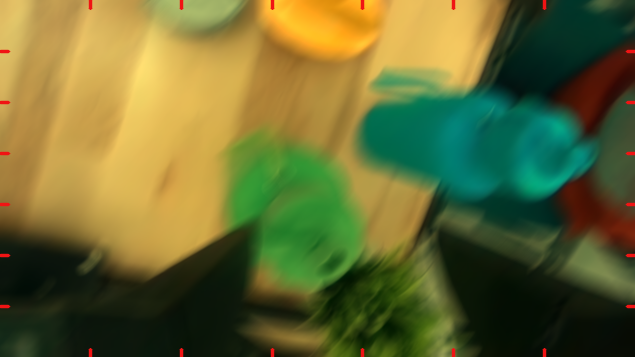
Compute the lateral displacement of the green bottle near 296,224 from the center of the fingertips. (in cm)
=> Left by 2.0cm.
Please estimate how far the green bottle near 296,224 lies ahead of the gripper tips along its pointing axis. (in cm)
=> 2.4cm.
